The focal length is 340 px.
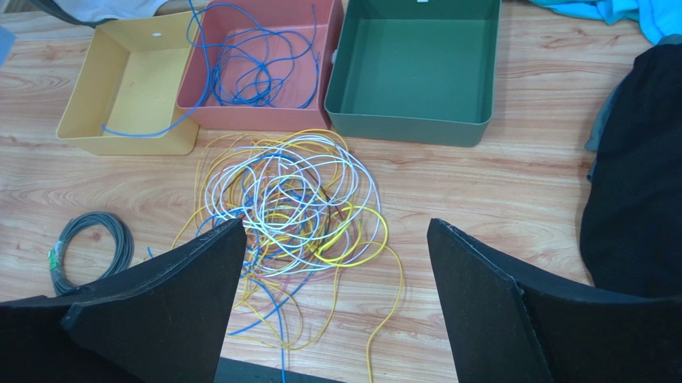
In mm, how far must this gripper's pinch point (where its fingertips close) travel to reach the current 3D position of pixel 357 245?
251

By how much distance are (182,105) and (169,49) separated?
17.7 centimetres

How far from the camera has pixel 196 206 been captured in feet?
1.497

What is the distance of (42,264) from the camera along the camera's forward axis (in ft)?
1.562

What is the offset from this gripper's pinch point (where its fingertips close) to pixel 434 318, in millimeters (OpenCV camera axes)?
(102, 116, 204)

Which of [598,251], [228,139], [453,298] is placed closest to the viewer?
[453,298]

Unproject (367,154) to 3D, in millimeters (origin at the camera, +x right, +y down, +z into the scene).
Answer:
(39, -45, 430)

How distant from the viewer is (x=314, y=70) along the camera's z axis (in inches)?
19.13

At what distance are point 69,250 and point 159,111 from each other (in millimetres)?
234

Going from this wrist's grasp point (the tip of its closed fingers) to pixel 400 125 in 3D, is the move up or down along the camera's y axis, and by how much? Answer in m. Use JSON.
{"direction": "up", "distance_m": 0.090}

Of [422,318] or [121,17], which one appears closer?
[422,318]

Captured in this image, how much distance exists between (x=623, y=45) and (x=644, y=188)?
0.203 metres

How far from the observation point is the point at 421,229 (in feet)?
1.268

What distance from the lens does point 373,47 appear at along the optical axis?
1.573 feet

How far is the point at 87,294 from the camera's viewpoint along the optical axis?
71 mm

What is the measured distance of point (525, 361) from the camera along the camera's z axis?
0.072 m

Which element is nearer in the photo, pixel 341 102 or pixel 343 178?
pixel 343 178

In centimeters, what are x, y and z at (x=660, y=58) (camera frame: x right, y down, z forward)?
(32.2, -13.1, 33.9)

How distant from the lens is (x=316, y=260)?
400 millimetres

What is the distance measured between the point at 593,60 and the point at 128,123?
64.5cm

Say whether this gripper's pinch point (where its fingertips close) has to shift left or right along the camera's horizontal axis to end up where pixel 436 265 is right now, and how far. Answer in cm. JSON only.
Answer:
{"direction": "right", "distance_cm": 4.0}

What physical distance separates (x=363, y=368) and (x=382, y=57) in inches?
15.25

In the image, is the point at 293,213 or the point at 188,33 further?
the point at 188,33

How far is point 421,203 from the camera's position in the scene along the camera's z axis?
39.6 centimetres

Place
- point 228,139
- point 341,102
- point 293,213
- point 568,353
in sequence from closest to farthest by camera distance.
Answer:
point 568,353, point 293,213, point 341,102, point 228,139

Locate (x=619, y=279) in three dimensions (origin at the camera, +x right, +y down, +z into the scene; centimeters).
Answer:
(26.9, 8.5, 32.3)

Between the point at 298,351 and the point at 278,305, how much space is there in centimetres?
5.4
